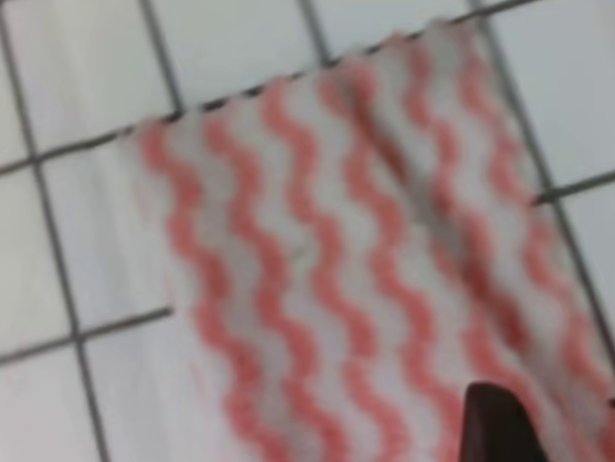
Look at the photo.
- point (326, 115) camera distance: 174 millimetres
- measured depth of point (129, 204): 174 millimetres
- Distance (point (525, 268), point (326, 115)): 61 millimetres
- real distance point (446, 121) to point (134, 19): 88 millimetres
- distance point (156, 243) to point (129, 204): 13 millimetres
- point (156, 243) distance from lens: 171 millimetres
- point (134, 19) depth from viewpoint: 187 millimetres
